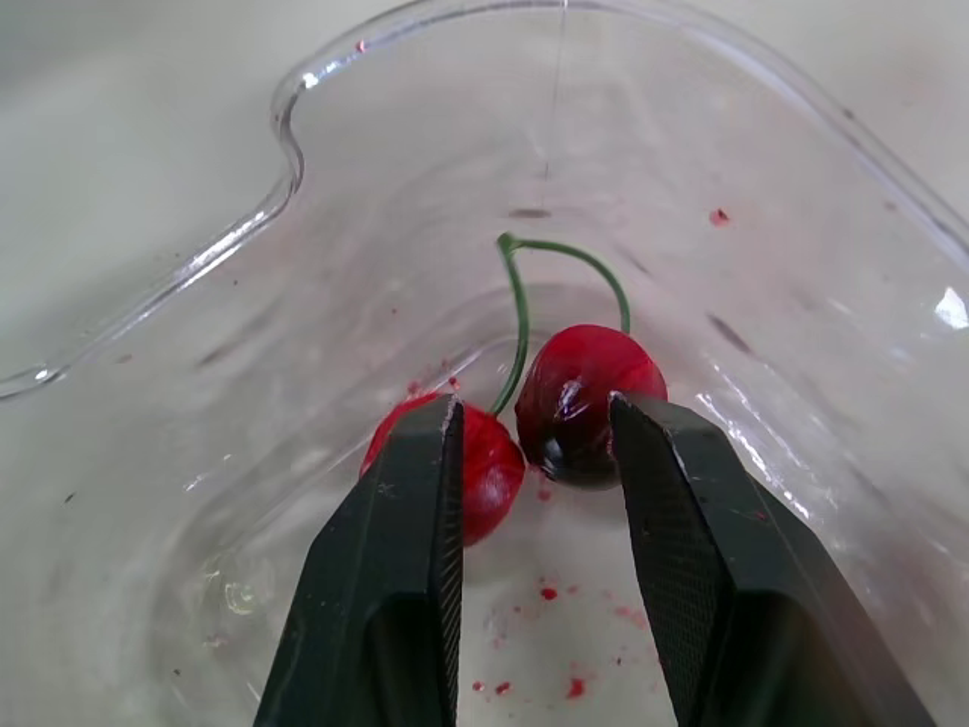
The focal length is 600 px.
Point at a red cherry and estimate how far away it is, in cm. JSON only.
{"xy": [586, 362], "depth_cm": 11.1}
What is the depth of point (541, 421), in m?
0.113
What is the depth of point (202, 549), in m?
0.130
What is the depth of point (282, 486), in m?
0.132
